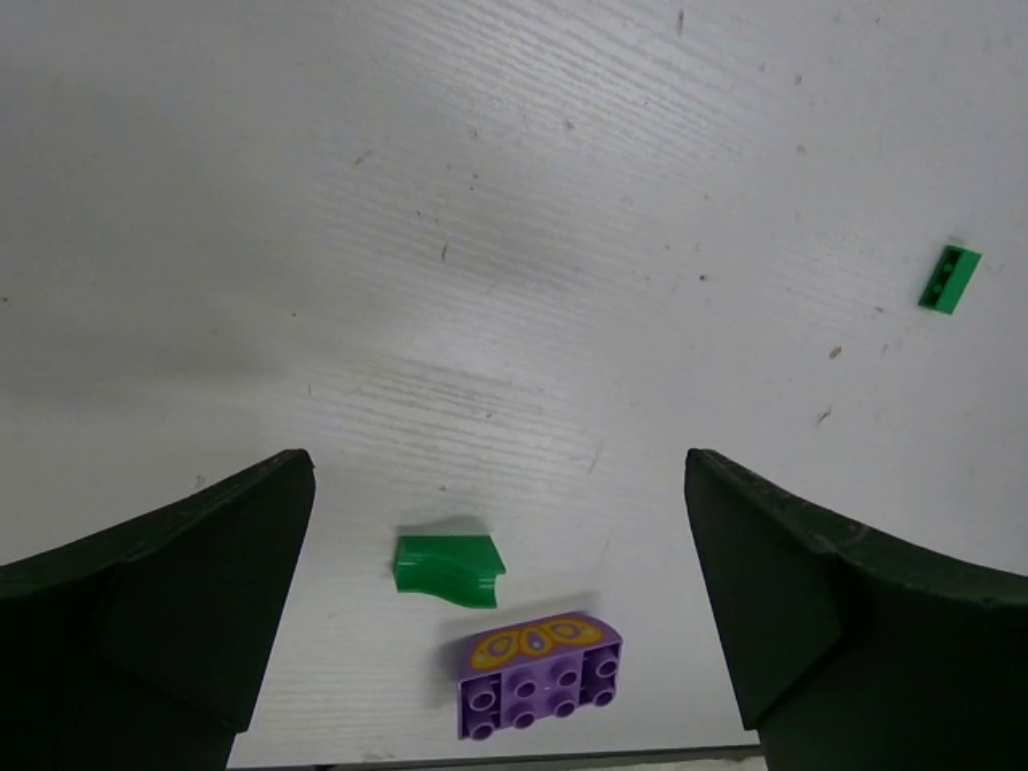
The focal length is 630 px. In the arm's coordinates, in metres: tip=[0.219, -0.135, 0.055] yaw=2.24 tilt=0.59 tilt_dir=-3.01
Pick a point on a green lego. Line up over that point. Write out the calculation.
Green lego: at (958, 264)
Spot straight below the gripper: (450, 394)
Offset right in the picture ~ 0.189 m
Offset up in the picture ~ 0.028 m
Picture right, in the arm's axes = (cos(yaw), sin(yaw)) = (cos(2.24), sin(2.24)) = (-0.620, 0.784)
Picture up, in the arm's axes = (-sin(yaw), cos(yaw)) = (-0.784, -0.620)
Move = offset right * picture right + offset up * picture up = 0.189 * (-0.620, 0.784) + 0.028 * (-0.784, -0.620) = (-0.139, 0.131) m
New position = tip + move = (0.219, -0.135) + (-0.139, 0.131) = (0.080, -0.004) m
Distance to move = sqrt((-0.139)**2 + 0.131**2) = 0.191 m
Lined up already (within 0.02 m)? 0.191 >= 0.02, so no
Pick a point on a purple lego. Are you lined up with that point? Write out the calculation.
Purple lego: at (534, 670)
Spot straight below the gripper: (450, 394)
Offset right in the picture ~ 0.022 m
Offset up in the picture ~ -0.104 m
Picture right, in the arm's axes = (cos(yaw), sin(yaw)) = (cos(2.24), sin(2.24)) = (-0.620, 0.784)
Picture up, in the arm's axes = (-sin(yaw), cos(yaw)) = (-0.784, -0.620)
Move = offset right * picture right + offset up * picture up = 0.022 * (-0.620, 0.784) + (-0.104) * (-0.784, -0.620) = (0.068, 0.082) m
New position = tip + move = (0.219, -0.135) + (0.068, 0.082) = (0.287, -0.053) m
Distance to move = sqrt(0.068**2 + 0.082**2) = 0.107 m
Lined up (within 0.02 m)? 0.107 >= 0.02, so no
